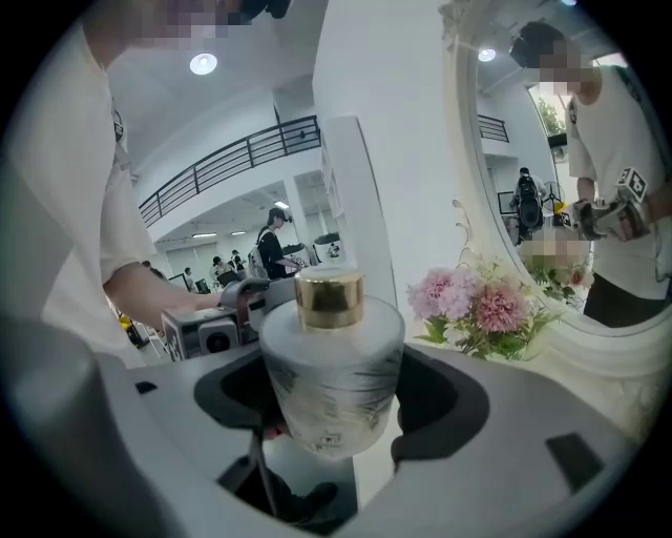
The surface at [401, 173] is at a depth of 575 mm.
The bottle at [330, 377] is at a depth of 52 mm.
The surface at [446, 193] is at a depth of 355 mm.
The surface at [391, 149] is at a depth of 584 mm.
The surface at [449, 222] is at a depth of 381 mm.
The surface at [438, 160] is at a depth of 338 mm.
